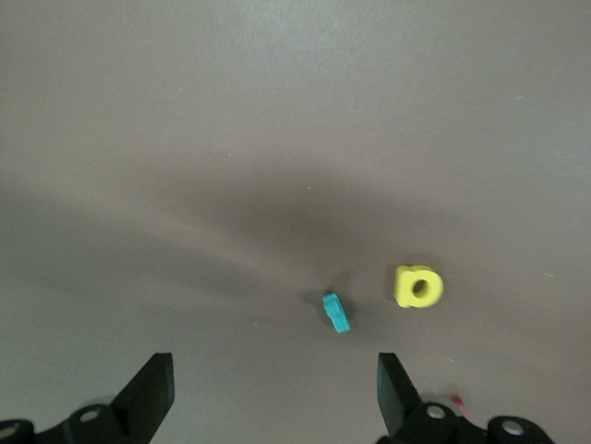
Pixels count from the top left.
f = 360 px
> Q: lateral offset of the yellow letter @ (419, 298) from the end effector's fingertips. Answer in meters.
right by 0.080 meters
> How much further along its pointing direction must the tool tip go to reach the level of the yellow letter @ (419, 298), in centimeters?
4.4 centimeters
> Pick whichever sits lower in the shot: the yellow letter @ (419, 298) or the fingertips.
the fingertips
